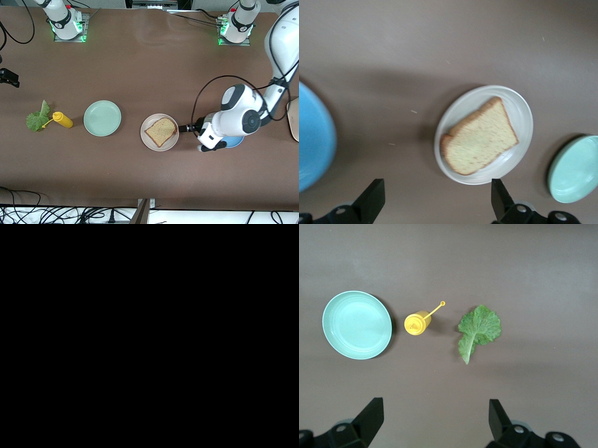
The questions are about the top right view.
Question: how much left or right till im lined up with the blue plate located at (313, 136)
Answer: left 0.181 metres

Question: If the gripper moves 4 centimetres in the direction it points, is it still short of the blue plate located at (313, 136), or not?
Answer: yes

